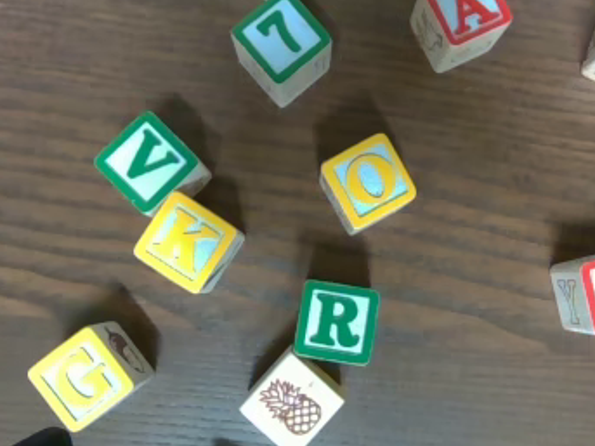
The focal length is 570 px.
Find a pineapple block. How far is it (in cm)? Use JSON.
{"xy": [294, 405], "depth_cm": 21.8}
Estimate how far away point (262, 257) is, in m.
0.250
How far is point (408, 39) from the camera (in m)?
0.258
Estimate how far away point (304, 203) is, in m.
0.252
